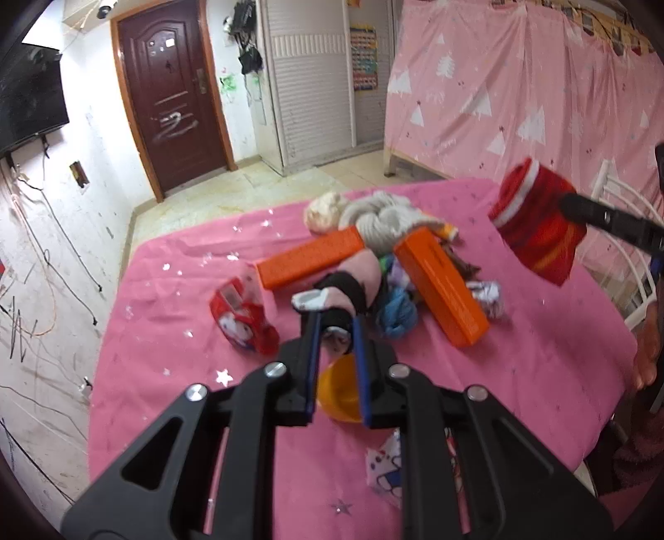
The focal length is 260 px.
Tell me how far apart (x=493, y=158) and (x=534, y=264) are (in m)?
1.433

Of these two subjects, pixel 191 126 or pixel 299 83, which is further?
pixel 191 126

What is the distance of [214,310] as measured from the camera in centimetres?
17.9

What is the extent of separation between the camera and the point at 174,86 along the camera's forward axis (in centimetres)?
156.2

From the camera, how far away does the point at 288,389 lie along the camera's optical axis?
0.241 feet

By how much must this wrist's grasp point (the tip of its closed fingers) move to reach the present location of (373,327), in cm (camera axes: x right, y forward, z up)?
(2.8, 5.5, -1.4)

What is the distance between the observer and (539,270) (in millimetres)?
143

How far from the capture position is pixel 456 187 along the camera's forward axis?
0.349 m

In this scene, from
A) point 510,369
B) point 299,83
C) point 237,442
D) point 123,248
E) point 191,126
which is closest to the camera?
point 237,442

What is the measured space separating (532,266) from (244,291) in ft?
0.661

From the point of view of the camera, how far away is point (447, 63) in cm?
112.1

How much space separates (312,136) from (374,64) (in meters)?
0.999

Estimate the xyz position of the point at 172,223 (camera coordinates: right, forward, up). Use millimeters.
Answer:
(-1325, 1764, 313)

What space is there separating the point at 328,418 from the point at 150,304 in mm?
216

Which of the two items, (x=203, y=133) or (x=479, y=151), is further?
(x=203, y=133)

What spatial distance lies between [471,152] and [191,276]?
62.42 inches

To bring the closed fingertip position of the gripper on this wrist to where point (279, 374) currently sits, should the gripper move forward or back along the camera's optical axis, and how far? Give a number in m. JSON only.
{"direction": "back", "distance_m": 0.056}

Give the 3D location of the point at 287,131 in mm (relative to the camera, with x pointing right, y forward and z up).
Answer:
(-399, 1890, 1070)

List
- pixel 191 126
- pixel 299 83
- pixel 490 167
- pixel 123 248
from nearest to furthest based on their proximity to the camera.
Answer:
1. pixel 490 167
2. pixel 123 248
3. pixel 299 83
4. pixel 191 126

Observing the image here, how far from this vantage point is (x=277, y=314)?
20.9 centimetres

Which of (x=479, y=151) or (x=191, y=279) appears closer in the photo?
(x=191, y=279)

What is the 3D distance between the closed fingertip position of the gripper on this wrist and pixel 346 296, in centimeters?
2.3

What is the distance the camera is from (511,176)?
0.149m

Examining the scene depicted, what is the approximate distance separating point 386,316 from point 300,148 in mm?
2178

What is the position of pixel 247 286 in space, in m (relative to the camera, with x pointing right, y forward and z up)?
(-0.056, 0.153, -0.015)

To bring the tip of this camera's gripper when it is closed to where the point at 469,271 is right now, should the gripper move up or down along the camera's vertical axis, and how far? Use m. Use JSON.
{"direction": "up", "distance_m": 0.027}

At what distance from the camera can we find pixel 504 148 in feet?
3.640
